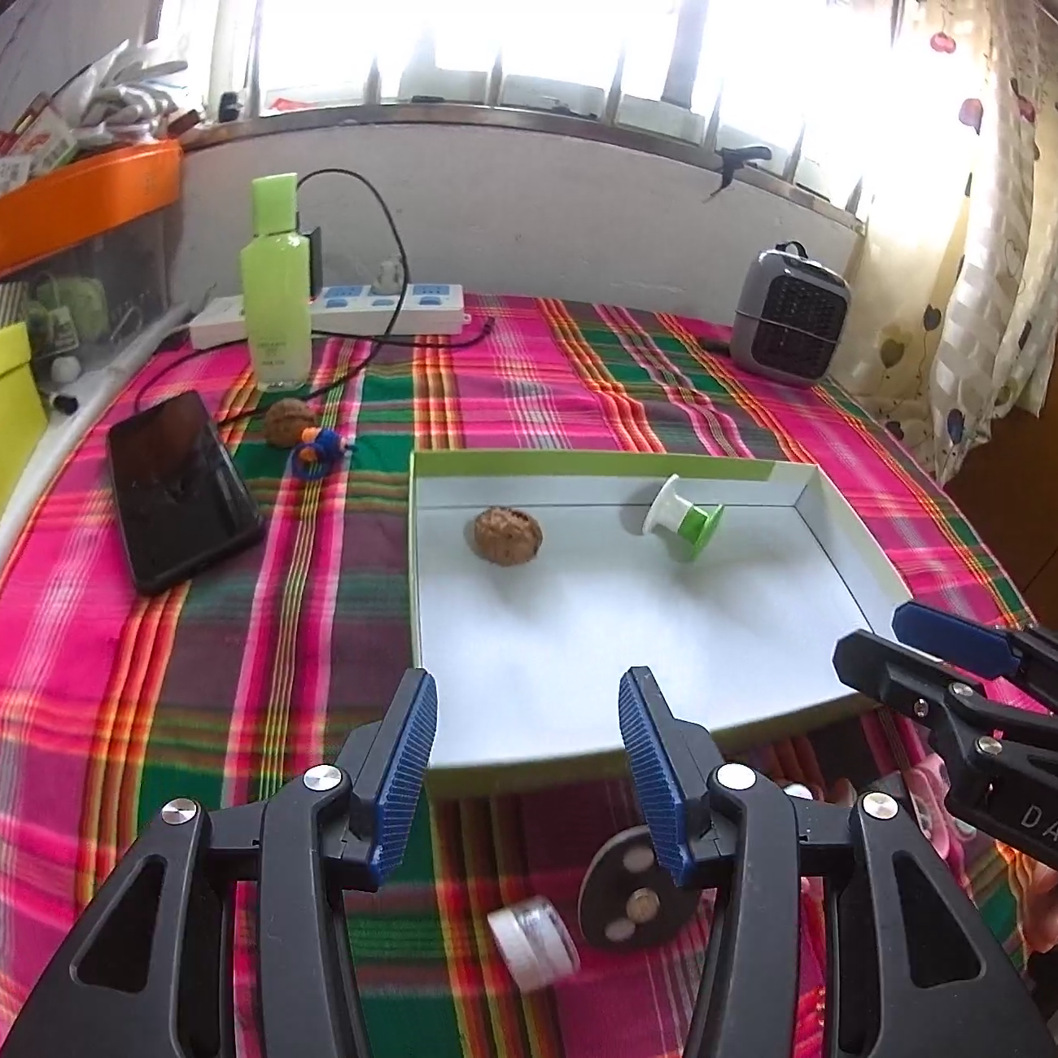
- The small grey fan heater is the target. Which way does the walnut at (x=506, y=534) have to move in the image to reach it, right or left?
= right
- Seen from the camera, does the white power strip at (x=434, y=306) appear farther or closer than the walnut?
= farther
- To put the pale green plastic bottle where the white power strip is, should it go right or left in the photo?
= right
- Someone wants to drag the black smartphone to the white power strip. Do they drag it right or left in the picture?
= right
